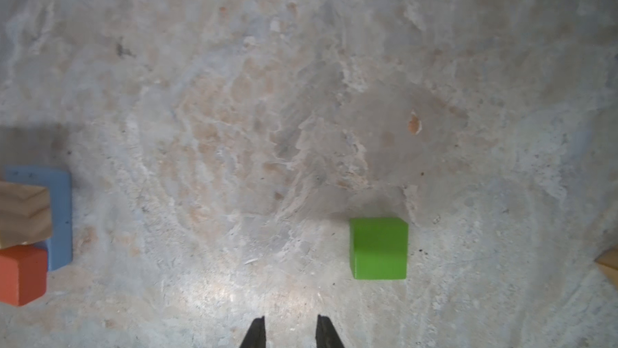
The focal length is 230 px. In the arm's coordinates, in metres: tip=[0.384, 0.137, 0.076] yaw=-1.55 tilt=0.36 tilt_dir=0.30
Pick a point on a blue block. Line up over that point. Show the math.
Blue block: at (54, 178)
Spot straight below the gripper: (296, 271)
Error right in the image ≈ -0.150 m
Error up in the image ≈ 0.057 m
Image right, in the arm's axes = (cos(yaw), sin(yaw)) = (cos(-1.55), sin(-1.55)) = (0.021, -1.000)
Image up, in the arm's axes = (-sin(yaw), cos(yaw)) = (1.000, 0.021)
Move = error right * image right + error up * image up = -0.150 * (0.021, -1.000) + 0.057 * (1.000, 0.021) = (0.054, 0.151) m
Goal = tip + move = (0.384, 0.137) + (0.054, 0.151) = (0.438, 0.288) m
Distance to move = sqrt(0.054^2 + 0.151^2) = 0.160 m
Lined up already (within 0.02 m)? 0.160 >= 0.02, so no
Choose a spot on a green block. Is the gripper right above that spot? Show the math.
Green block: at (378, 235)
Spot straight below the gripper: (296, 271)
Error right in the image ≈ 0.047 m
Error up in the image ≈ 0.027 m
Image right, in the arm's axes = (cos(yaw), sin(yaw)) = (cos(-1.55), sin(-1.55)) = (0.021, -1.000)
Image up, in the arm's axes = (-sin(yaw), cos(yaw)) = (1.000, 0.021)
Move = error right * image right + error up * image up = 0.047 * (0.021, -1.000) + 0.027 * (1.000, 0.021) = (0.028, -0.046) m
Goal = tip + move = (0.384, 0.137) + (0.028, -0.046) = (0.412, 0.091) m
Distance to move = sqrt(0.028^2 + (-0.046)^2) = 0.054 m
Lined up (within 0.02 m)? 0.054 >= 0.02, so no
